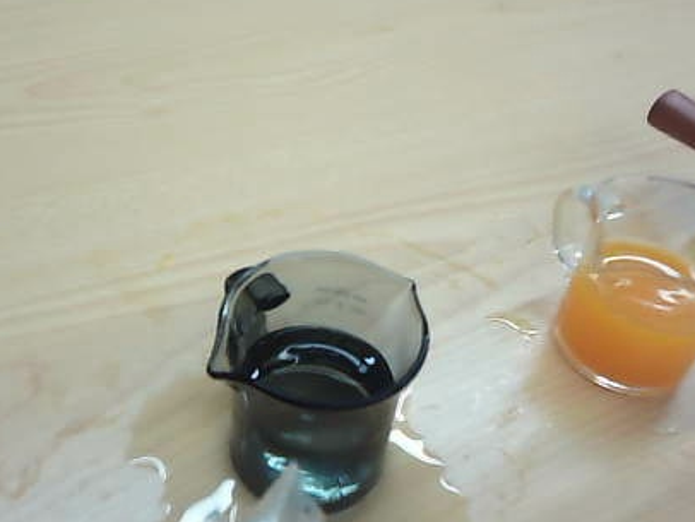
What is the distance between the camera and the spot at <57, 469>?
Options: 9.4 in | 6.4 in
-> 9.4 in
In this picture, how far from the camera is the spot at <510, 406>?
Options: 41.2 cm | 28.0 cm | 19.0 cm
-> 28.0 cm
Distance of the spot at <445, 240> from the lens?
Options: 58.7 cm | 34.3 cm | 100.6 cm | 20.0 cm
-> 34.3 cm
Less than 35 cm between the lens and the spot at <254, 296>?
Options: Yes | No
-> Yes
